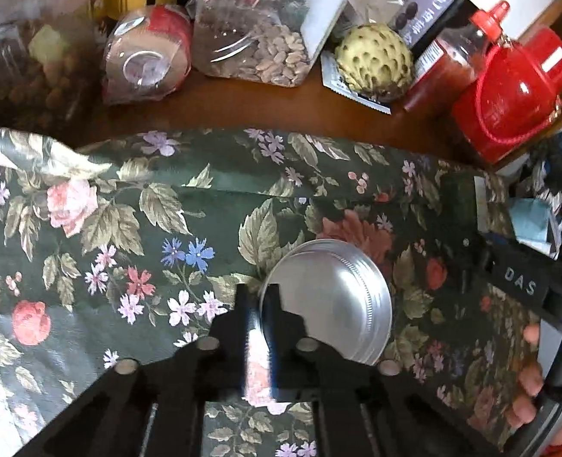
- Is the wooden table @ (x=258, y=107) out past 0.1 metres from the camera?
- yes
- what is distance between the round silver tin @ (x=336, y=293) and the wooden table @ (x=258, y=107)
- 0.128 metres
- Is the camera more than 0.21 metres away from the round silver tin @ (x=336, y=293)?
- no
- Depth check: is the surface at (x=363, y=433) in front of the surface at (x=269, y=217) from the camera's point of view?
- yes
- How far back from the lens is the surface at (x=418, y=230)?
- 0.176 metres
